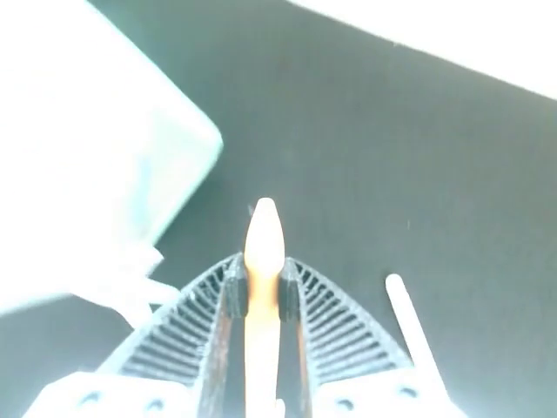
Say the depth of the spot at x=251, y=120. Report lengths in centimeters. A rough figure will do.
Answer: About 40 centimeters.
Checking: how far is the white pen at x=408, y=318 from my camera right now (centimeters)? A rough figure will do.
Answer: 32 centimeters.
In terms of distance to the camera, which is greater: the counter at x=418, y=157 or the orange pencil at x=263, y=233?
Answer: Looks like the counter.
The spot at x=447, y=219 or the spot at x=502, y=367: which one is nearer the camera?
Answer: The spot at x=502, y=367 is the nearer one.
